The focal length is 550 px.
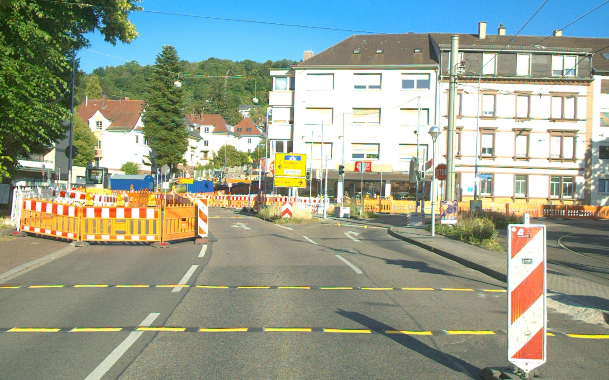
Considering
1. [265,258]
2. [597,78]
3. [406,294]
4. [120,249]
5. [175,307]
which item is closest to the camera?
[175,307]

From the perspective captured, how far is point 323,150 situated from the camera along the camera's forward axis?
49.6 metres

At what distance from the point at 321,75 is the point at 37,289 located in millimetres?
43171

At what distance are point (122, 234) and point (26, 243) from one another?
4143 millimetres

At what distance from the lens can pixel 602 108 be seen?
47.4 meters

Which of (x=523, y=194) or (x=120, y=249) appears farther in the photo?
(x=523, y=194)

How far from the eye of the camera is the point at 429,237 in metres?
18.5

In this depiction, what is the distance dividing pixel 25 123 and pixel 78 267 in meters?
7.82

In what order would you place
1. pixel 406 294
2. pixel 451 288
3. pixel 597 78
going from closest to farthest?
pixel 406 294, pixel 451 288, pixel 597 78

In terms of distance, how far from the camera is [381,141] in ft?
159

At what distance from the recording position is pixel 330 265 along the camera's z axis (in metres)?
11.4

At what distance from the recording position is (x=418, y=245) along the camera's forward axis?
54.9 ft

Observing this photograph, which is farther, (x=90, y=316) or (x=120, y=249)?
(x=120, y=249)

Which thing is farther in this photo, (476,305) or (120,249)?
(120,249)

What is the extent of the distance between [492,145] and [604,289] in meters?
40.9

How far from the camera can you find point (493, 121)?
47622 mm

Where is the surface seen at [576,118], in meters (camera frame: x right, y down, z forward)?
(23.57, -5.95, 47.36)

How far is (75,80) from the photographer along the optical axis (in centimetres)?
2709

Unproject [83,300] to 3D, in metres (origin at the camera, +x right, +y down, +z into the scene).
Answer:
(-3.09, 1.48, 7.72)

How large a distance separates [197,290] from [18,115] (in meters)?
11.5

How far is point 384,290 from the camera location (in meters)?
8.79

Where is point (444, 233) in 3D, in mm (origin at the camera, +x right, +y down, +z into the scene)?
(5017, 1492, 19682)

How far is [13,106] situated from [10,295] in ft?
32.7
